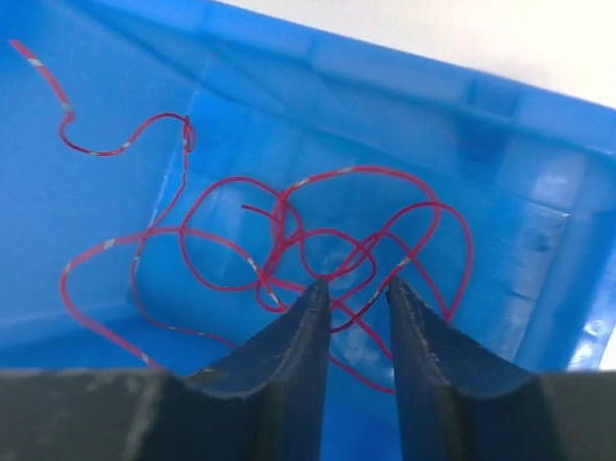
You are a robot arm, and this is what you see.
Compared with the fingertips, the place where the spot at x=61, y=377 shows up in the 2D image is lower.
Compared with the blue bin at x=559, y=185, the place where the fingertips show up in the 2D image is lower.
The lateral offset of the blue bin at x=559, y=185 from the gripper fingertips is 6.9cm right.
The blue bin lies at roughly 15.6cm from the camera.
